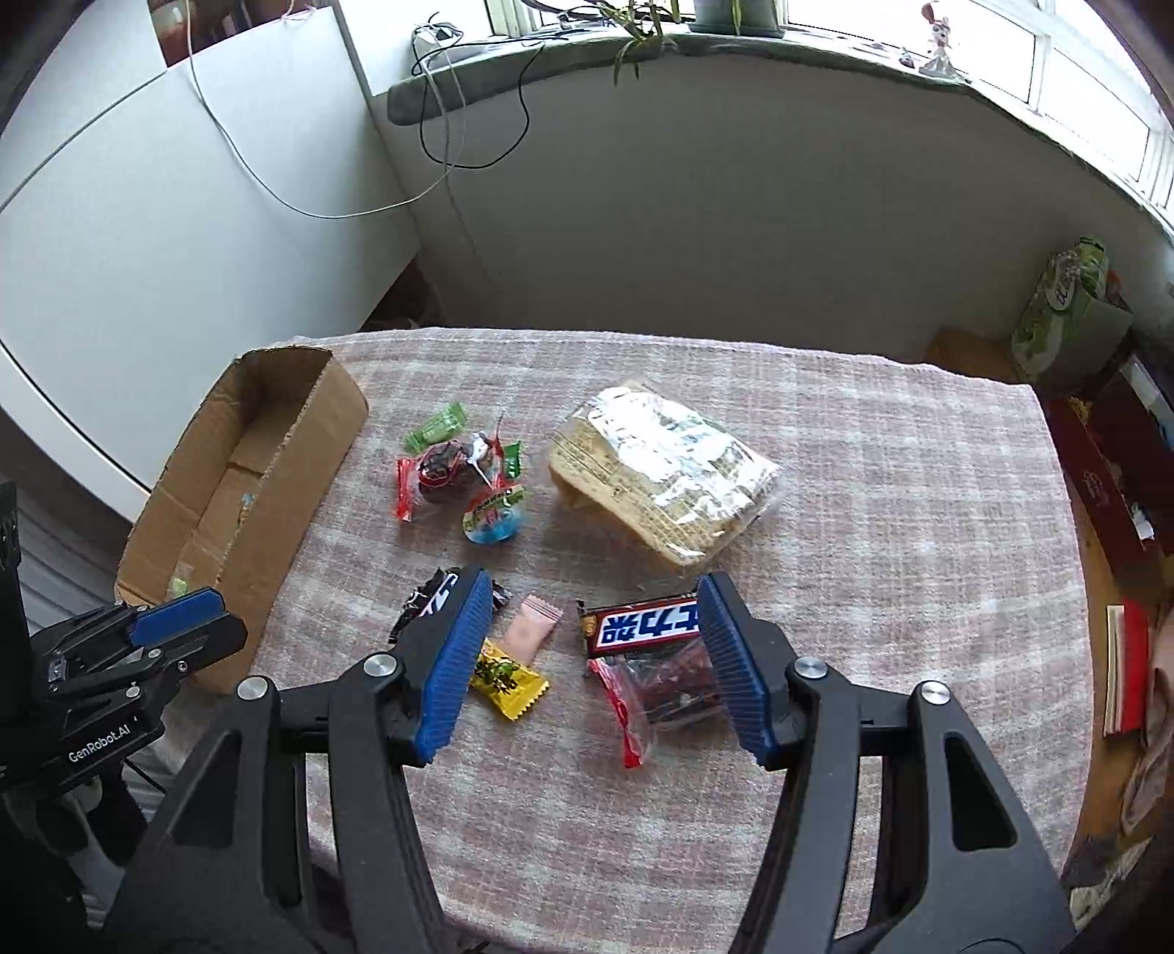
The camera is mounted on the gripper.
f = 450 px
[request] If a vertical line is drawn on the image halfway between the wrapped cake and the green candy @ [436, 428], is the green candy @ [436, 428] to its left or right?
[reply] left
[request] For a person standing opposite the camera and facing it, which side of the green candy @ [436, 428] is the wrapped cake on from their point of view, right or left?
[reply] left
